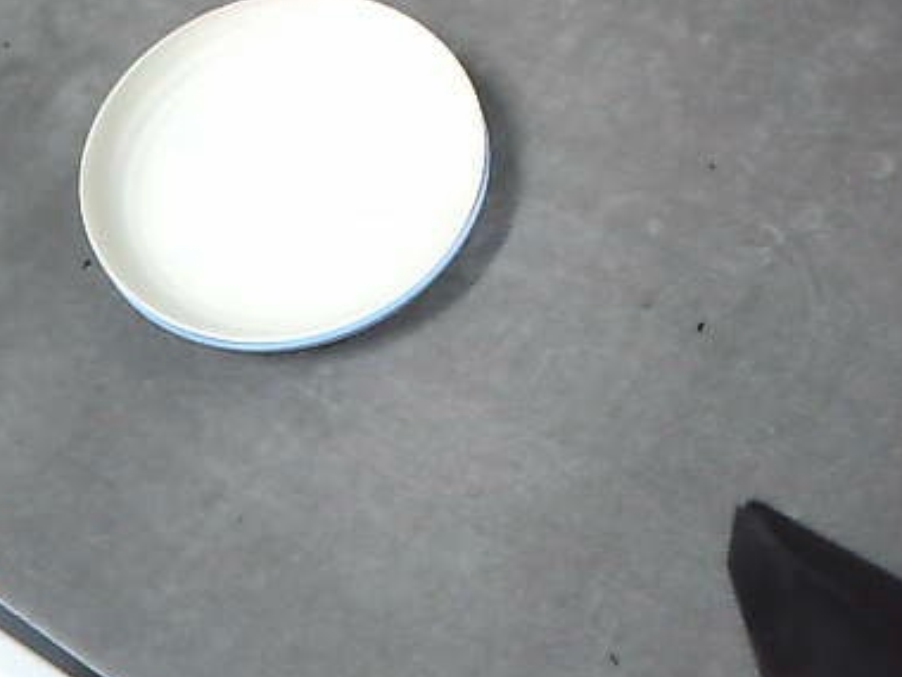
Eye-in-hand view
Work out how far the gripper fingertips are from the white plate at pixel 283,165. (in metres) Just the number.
0.434
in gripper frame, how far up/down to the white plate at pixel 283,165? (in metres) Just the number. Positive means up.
-0.070
